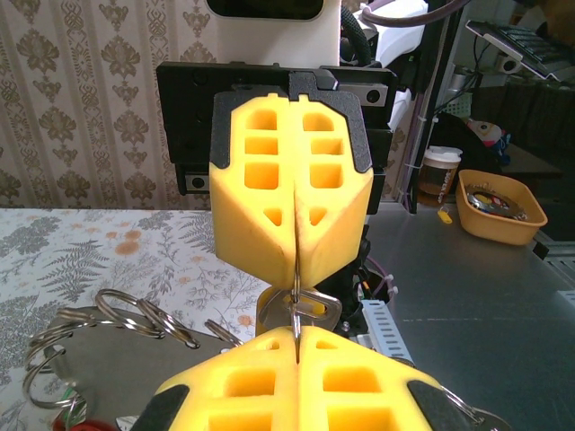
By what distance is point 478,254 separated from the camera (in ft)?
2.329

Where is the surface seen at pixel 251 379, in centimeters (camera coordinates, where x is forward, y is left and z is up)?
(7.3, 0.8, -3.4)

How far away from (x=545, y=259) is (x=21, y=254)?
990 mm

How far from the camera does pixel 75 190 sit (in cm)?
77.6

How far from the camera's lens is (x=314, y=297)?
0.101m

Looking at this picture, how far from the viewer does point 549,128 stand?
3.324 meters

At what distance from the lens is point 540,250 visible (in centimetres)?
72.5

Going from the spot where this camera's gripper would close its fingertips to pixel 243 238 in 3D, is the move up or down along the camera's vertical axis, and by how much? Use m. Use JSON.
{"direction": "up", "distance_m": 0.028}

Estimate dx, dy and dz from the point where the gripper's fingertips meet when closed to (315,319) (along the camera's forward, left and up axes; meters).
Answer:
(0.012, -0.006, 0.003)

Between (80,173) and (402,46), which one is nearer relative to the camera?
(402,46)

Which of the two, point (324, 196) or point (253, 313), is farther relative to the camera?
point (253, 313)

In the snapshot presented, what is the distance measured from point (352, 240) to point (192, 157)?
8.6 cm

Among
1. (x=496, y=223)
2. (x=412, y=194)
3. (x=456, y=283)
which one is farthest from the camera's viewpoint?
(x=412, y=194)

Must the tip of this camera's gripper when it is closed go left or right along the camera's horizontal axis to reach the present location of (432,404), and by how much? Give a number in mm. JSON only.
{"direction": "right", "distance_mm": 22}

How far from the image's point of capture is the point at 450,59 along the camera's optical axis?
68.5 cm

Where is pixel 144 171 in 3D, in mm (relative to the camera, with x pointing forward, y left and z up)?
(768, 322, 99)

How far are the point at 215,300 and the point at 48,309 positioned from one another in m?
0.236

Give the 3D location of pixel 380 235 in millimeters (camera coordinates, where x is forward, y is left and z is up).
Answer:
(742, -190, -42)

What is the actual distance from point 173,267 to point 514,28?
78.9cm

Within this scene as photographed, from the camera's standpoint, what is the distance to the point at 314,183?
0.110m

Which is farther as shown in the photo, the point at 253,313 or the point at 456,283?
the point at 456,283

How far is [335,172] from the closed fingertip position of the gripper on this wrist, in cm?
5.1

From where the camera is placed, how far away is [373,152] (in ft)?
0.532

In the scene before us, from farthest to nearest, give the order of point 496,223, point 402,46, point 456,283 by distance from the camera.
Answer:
point 496,223
point 456,283
point 402,46

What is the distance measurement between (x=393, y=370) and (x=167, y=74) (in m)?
0.125

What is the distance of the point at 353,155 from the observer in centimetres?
10.9

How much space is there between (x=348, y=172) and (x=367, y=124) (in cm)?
6.7
